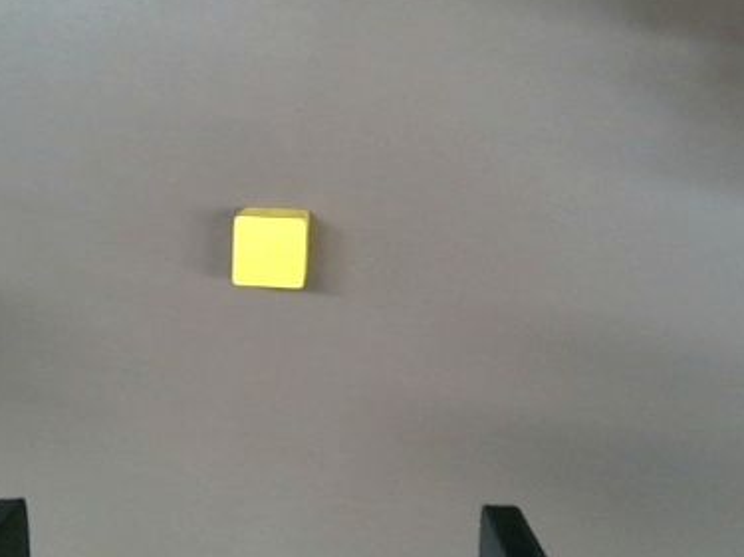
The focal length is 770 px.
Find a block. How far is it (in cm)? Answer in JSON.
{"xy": [270, 250], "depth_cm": 53.0}
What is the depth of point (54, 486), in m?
0.63
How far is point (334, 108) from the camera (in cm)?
55.9
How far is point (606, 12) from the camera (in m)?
0.54
